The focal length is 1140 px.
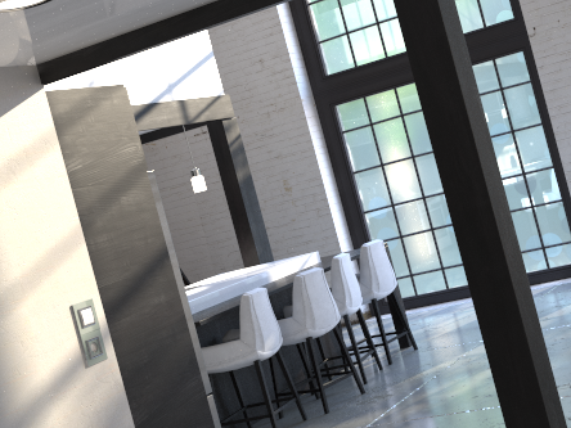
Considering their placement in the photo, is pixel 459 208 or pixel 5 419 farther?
pixel 5 419

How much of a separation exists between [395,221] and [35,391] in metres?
7.39

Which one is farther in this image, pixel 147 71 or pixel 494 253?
pixel 147 71

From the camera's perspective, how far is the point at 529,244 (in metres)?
10.8

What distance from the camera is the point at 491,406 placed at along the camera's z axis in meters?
6.54

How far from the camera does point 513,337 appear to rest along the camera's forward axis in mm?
3811

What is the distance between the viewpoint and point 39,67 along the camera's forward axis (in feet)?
15.8

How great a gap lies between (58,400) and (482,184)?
1.89m

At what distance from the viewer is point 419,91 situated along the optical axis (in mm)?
3844

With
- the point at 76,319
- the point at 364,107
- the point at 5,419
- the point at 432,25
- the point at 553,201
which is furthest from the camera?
the point at 364,107

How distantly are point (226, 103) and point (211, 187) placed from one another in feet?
9.00

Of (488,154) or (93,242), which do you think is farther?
(93,242)

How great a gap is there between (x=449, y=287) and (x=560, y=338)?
11.3 feet

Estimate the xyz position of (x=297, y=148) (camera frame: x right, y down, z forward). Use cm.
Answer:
(13, -67, 1161)

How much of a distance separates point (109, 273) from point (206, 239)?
7281mm

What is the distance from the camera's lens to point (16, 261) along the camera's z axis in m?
4.52

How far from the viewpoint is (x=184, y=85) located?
9.15 metres

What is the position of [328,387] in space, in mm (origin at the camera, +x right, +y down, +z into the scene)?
(295, 1163, 7731)

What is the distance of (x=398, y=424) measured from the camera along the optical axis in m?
6.77

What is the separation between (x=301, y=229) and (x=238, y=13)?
749cm

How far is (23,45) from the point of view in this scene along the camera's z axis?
4308 mm

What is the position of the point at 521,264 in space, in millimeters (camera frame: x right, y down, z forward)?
(815, 175, 3894)

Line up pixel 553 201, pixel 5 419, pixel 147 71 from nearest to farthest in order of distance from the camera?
pixel 5 419, pixel 147 71, pixel 553 201
